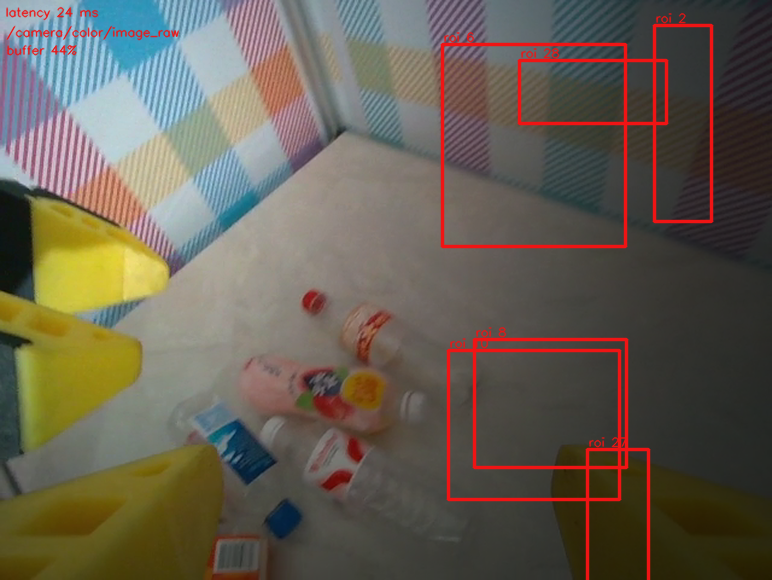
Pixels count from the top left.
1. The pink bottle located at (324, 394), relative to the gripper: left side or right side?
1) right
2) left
2
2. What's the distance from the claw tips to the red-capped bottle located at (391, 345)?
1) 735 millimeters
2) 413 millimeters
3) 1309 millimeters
2
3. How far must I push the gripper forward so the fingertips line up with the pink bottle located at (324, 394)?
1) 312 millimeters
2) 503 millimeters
1
